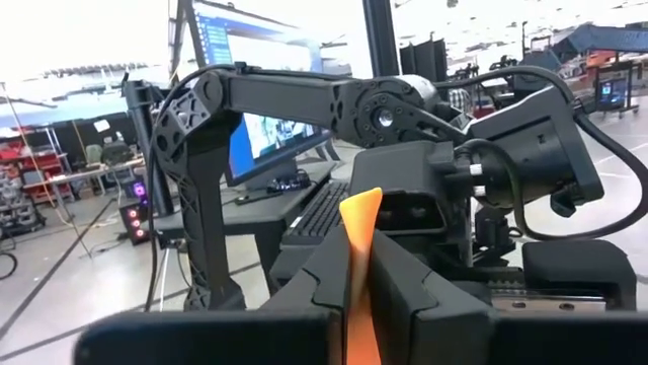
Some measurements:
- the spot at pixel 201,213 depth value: 40.2cm
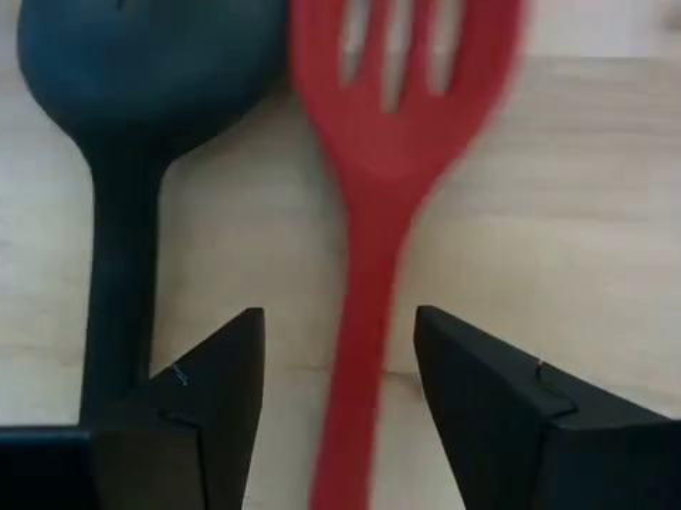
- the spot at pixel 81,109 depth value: 10.1cm
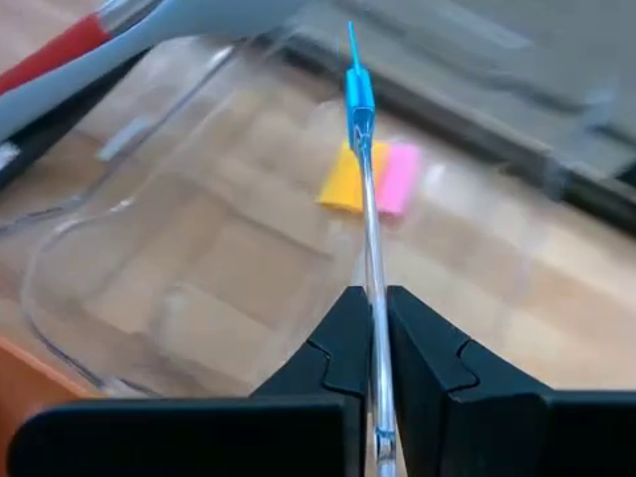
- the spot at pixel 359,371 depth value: 6.5cm
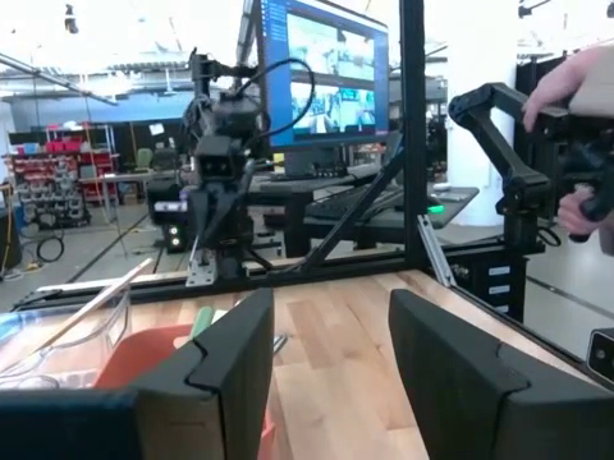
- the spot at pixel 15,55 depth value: 380.1cm
